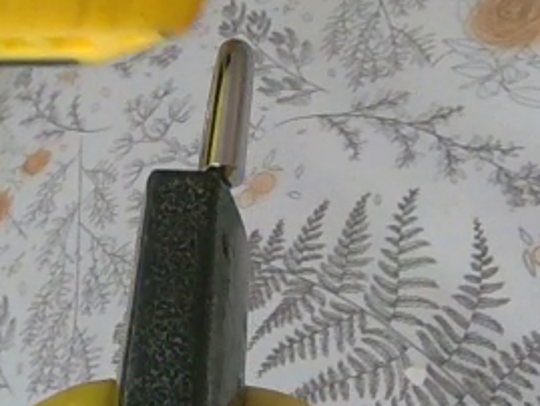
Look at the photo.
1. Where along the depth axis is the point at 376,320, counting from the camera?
Approximately 293 millimetres
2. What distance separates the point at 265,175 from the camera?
Approximately 358 millimetres
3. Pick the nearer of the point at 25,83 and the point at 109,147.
The point at 109,147
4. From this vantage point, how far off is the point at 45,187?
Approximately 437 millimetres
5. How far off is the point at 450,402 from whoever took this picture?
Approximately 264 millimetres
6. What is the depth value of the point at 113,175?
Approximately 412 millimetres
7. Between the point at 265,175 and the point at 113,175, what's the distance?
Approximately 98 millimetres
